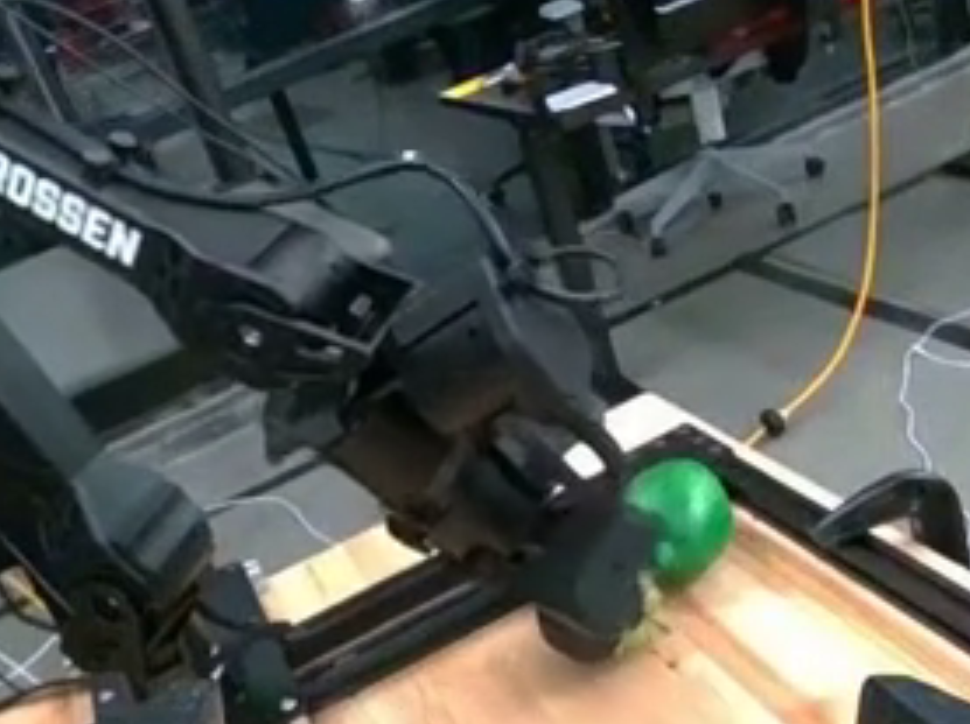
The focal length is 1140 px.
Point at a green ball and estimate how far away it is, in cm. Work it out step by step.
Location: (681, 494)
Edge pixels: (666, 463), (704, 572)
Apparent size = √((704 − 666)² + (572 − 463)²) = 115 px
Actual size ≈ 6.8 cm
Distance = focal length × actual size ÷ apparent size = 1140 × 6.8 ÷ 115 = 67.4 cm
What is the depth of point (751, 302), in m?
3.025
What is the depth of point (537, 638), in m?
0.673
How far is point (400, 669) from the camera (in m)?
0.693
